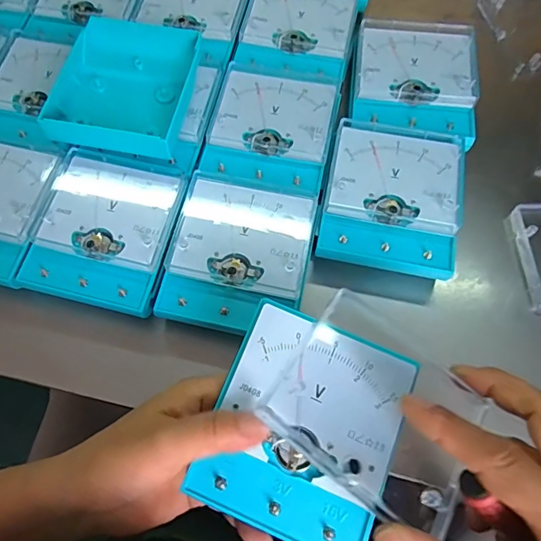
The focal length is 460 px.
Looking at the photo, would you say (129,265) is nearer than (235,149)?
Yes

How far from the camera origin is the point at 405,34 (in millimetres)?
415

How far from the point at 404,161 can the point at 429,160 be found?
1.9 centimetres

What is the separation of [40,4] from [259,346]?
40.3 cm

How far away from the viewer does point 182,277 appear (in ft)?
1.06

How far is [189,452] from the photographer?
0.22m

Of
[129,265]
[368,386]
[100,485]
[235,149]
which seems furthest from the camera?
[235,149]

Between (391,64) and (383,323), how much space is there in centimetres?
22.6

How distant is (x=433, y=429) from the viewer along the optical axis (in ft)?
0.69

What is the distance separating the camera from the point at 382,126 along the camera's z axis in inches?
14.83

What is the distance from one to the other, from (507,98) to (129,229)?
363 millimetres

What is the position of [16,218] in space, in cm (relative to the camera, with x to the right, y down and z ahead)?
(-19.1, -3.9, 32.7)

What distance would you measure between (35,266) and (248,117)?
205 mm

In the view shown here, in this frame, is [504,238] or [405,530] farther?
[504,238]

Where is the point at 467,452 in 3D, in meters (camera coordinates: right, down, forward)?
(0.083, 0.077, 0.200)

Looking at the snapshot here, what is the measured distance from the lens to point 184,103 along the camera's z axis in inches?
14.26

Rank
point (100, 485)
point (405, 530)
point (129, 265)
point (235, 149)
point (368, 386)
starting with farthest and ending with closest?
point (235, 149), point (129, 265), point (368, 386), point (100, 485), point (405, 530)

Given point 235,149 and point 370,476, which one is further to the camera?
point 235,149

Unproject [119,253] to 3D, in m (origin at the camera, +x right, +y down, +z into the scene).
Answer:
(-0.112, -0.012, 0.327)

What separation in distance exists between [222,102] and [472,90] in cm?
20.7

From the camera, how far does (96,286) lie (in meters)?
0.32

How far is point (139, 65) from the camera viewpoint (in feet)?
1.24

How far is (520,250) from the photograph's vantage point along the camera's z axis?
37.0 cm
